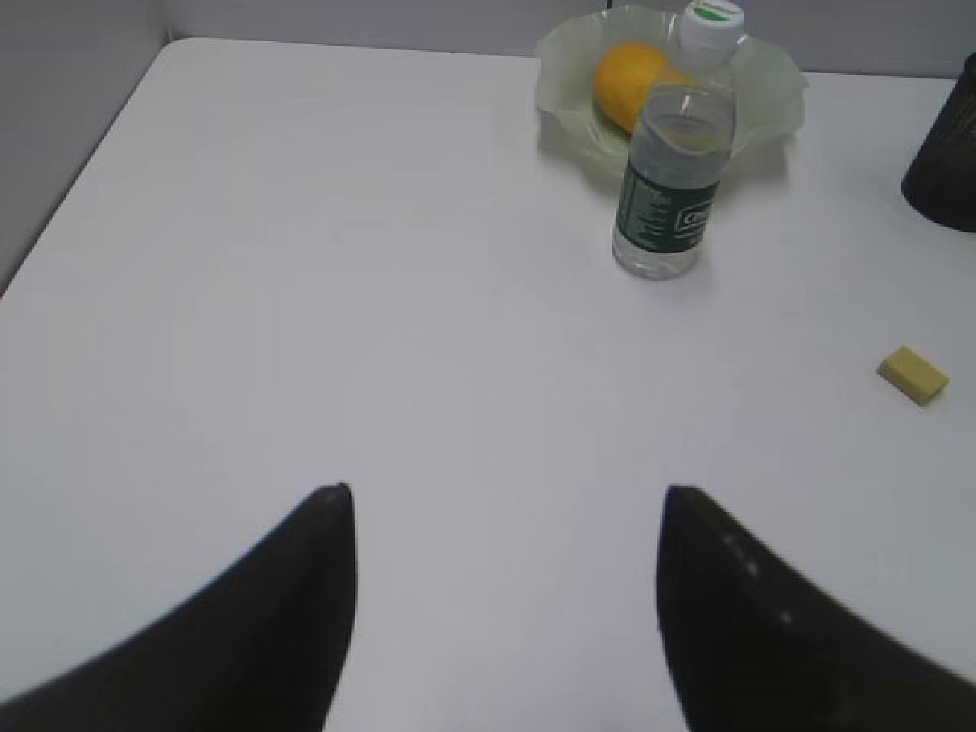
If someone blew on the yellow eraser from the side facing the middle of the photo, which way would it drift in the image, right or left?
Answer: right
If the bottle at (687, 125) is the target, which direction of camera turn would worsen the aim, right or left?
Answer: left
Facing the camera, which way do I nudge the bottle at (687, 125) so it gets nearer the yellow eraser, my right or left?
Answer: left
Trimming the picture strip by strip from its top, does the yellow eraser survive longer than the bottle at (687, 125)?
Answer: yes
